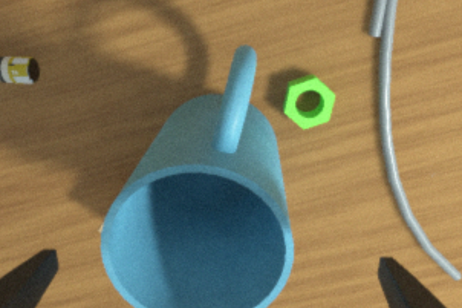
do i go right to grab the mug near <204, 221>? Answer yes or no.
no
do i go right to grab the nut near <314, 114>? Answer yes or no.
yes
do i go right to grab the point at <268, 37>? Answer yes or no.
yes
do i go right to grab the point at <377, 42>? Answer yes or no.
yes
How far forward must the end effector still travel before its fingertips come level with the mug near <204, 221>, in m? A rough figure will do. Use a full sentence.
Depth-wise, along the approach, the mug near <204, 221> lies in front of the fingers by 0.10 meters.
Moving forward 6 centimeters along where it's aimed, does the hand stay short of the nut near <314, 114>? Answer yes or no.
yes
